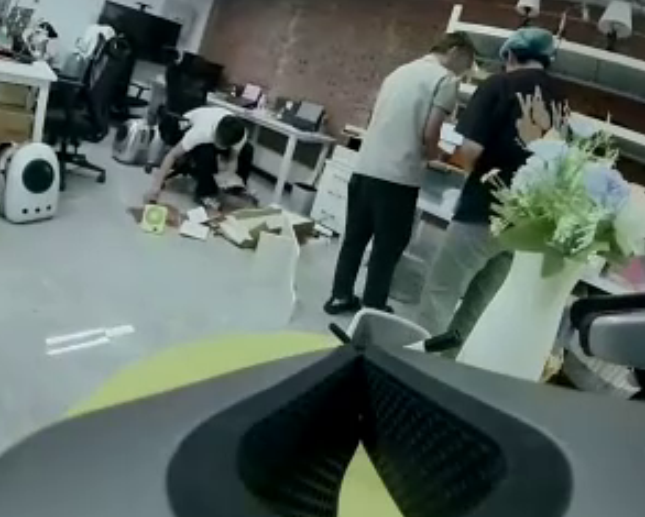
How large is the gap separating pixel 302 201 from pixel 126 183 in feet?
4.78

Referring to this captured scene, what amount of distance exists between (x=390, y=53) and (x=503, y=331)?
123.90 inches

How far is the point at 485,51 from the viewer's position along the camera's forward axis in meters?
2.00

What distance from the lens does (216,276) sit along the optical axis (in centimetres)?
173.7

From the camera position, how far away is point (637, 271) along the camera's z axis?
1410 millimetres

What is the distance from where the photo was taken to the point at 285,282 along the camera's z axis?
166.9 cm

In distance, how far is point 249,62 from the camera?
12.537 ft

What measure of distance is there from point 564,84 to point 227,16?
14.861 ft

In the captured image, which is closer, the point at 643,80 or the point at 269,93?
the point at 643,80

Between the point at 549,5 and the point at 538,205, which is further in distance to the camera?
the point at 549,5

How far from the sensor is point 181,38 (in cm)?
403.7

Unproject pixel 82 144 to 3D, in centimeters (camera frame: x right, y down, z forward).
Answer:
(-235.2, -100.9, 275.2)

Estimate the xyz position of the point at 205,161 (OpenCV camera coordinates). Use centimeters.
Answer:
(-90.3, -71.6, 241.1)

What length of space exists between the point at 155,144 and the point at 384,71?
2.27 m

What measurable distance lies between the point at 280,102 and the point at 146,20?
2.38 m

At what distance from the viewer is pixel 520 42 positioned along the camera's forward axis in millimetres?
966

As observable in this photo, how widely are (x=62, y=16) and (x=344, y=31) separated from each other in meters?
3.57

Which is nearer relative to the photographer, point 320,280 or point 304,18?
point 320,280

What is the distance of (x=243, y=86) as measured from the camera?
388.1 centimetres

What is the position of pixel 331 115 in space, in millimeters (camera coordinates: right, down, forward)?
(76, -1467, 3199)

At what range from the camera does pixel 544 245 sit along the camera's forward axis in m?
0.23

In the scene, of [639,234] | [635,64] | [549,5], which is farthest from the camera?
[549,5]

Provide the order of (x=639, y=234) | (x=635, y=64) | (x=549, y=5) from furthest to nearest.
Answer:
1. (x=549, y=5)
2. (x=635, y=64)
3. (x=639, y=234)
